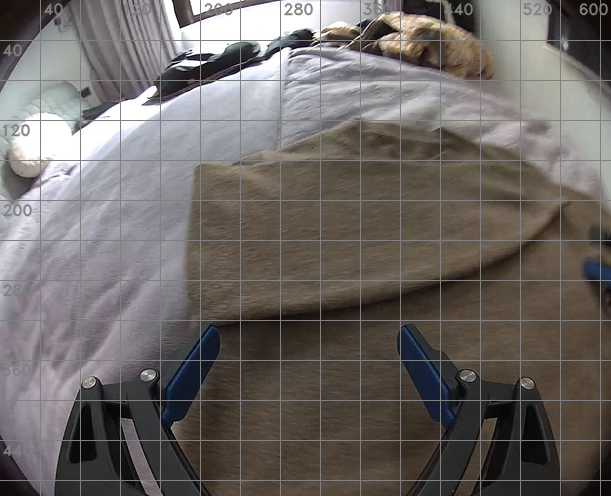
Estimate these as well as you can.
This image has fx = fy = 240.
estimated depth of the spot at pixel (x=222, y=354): 124 mm
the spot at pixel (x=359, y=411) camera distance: 101 mm
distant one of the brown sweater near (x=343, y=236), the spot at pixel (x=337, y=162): the spot at pixel (x=337, y=162)
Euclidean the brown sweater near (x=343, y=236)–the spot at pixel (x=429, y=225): 68 mm
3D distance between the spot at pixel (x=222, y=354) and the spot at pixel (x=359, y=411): 83 mm
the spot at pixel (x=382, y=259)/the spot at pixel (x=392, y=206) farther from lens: the spot at pixel (x=392, y=206)
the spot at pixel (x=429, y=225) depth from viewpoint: 158 mm
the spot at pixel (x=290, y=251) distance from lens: 150 mm
